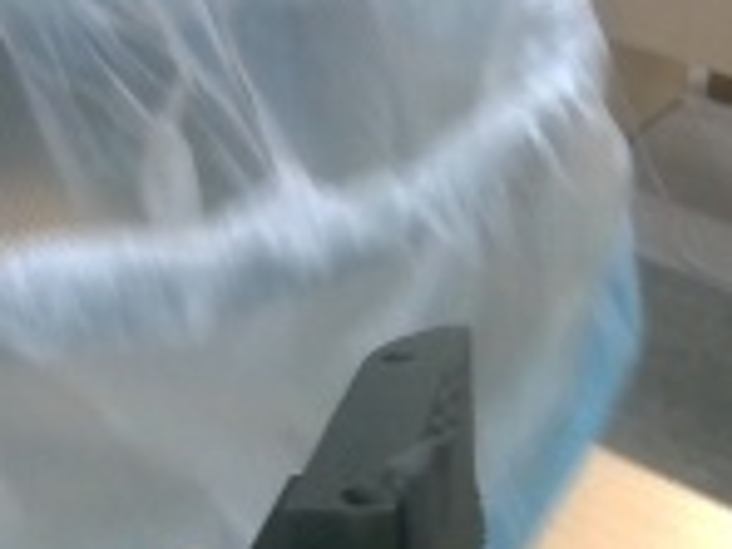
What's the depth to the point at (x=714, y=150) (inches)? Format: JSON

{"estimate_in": 78.9}

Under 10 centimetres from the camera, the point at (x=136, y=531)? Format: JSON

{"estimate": false}

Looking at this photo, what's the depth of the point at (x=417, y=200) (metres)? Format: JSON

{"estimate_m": 0.174}

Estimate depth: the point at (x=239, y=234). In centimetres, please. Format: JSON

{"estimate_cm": 16.4}

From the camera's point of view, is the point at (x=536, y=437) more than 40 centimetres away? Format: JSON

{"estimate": false}

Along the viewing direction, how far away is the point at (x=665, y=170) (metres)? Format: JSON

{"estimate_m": 1.949}

